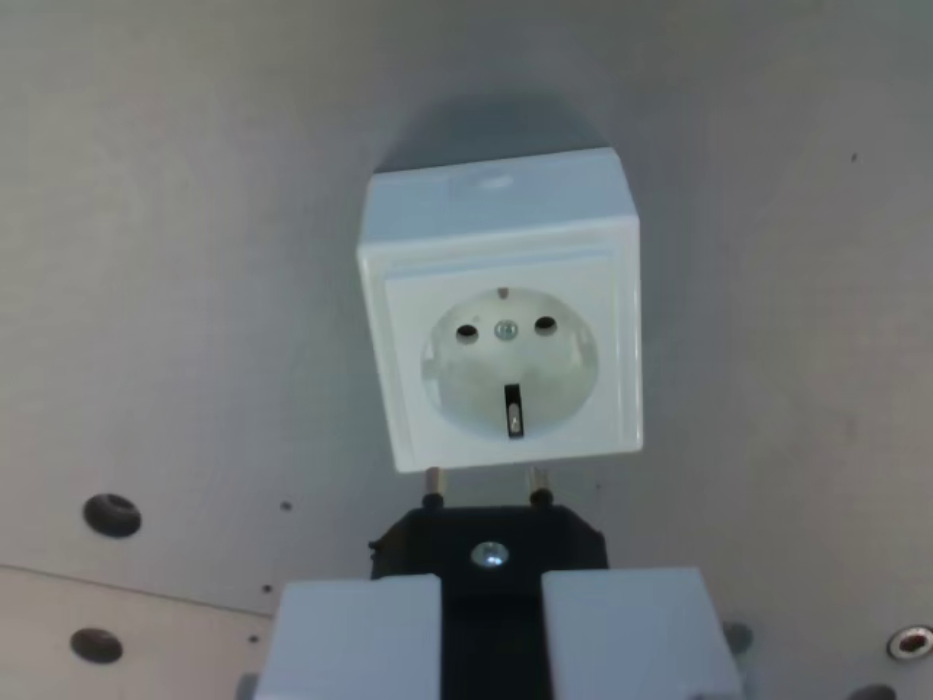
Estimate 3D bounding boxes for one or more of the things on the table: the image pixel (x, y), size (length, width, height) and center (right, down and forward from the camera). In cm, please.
white power socket: [503, 296], [6.1, 6.0, 5.1], [1.0, -1.2, 22.0] cm

